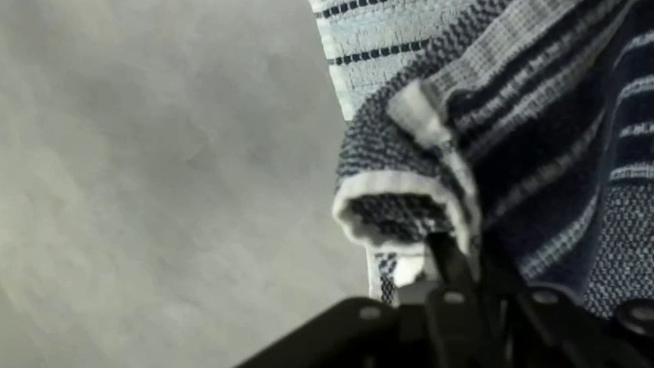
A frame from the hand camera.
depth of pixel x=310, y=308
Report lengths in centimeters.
Around 46.6 cm.
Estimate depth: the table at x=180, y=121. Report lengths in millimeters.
It's 434 mm away.
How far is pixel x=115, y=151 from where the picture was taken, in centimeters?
Roughly 48.4 cm.
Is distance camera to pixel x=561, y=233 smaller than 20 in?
yes
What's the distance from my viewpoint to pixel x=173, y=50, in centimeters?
Pixel x=173, y=50 sits about 40.6 cm away.
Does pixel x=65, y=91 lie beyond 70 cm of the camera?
no
